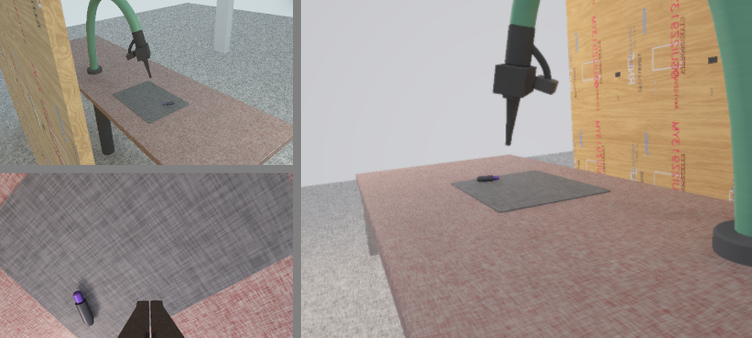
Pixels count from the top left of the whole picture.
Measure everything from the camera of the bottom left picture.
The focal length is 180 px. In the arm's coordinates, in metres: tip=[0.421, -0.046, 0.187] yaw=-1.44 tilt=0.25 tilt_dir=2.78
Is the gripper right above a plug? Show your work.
Plug: at (83, 308)
Where the gripper would land: (158, 253)
Offset right in the image ≈ -0.093 m
Offset up in the image ≈ -0.072 m
Image right, in the arm's axes = (cos(yaw), sin(yaw)) = (cos(-1.44), sin(-1.44)) = (0.130, -0.991)
Image up, in the arm's axes = (-sin(yaw), cos(yaw)) = (0.991, 0.130)
Move = offset right × image right + offset up × image up = -0.093 × (0.130, -0.991) + (-0.072) × (0.991, 0.130) = (-0.083, 0.083) m
Goal = tip + move = (0.421, -0.046) + (-0.083, 0.083) = (0.338, 0.037) m
Distance to move = √((-0.083)² + 0.083²) = 0.117 m
Lined up (within 0.02 m)? 0.117 ≥ 0.02, so no
